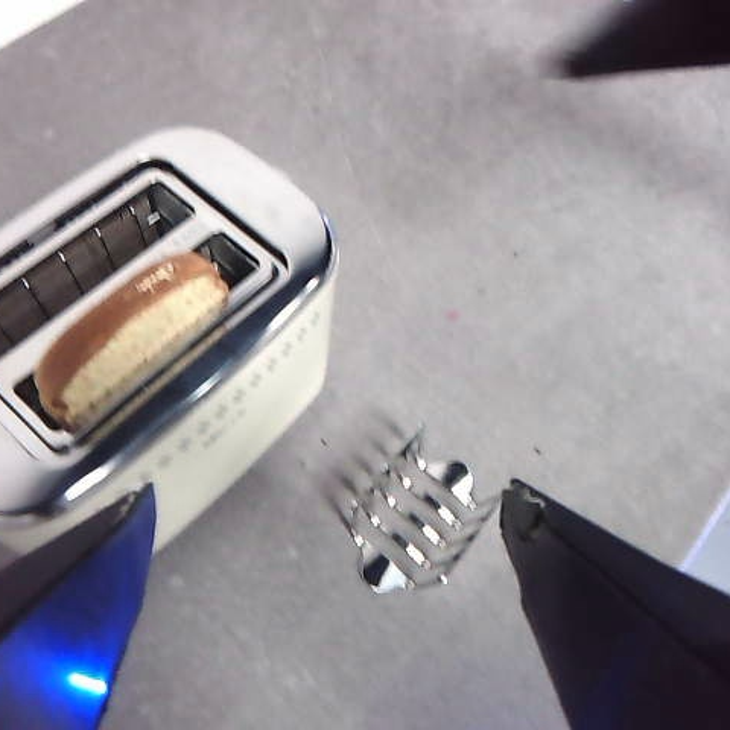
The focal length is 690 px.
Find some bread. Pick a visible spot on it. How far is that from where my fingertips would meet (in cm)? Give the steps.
Where the fingertips would meet: pixel (330, 505), depth: about 13.3 cm
Bread: pixel (155, 315), depth: about 32.0 cm
Ahead = object depth - fingertip depth = 32.0 - 13.3 = 18.7 cm
Right of the fingertips: about -8.1 cm
Down from the fingertips: about -5.0 cm
Distance = sqrt(ahead^2 + right^2 + down^2) = sqrt(18.7^2 + (-8.1)^2 + (-5.0)^2) = 21.0 cm
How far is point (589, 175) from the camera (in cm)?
65.9
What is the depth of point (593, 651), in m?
0.10
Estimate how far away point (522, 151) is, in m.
0.67
